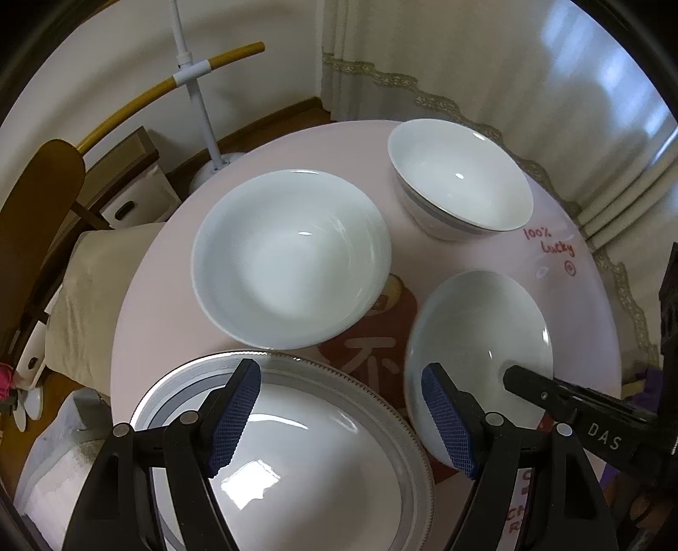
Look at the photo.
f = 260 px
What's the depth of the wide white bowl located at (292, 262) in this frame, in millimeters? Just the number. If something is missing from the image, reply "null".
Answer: 230
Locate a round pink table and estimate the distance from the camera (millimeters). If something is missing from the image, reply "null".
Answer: (370, 145), 295 mm
